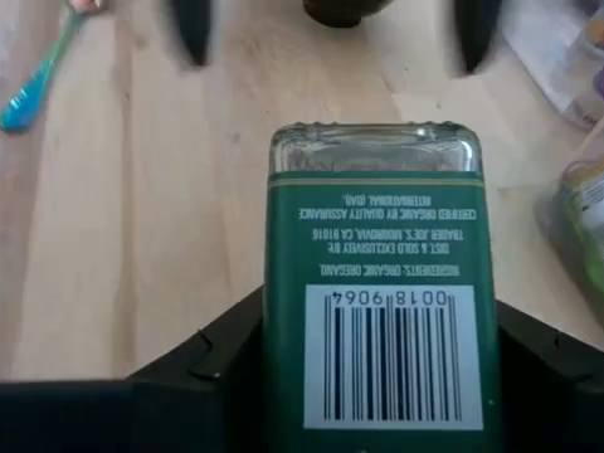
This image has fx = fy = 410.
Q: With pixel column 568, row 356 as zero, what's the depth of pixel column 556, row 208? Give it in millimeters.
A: 196 mm.
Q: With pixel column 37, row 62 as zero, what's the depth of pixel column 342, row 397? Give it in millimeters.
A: -209 mm.
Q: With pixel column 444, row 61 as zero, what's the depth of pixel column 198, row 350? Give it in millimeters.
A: -288 mm.
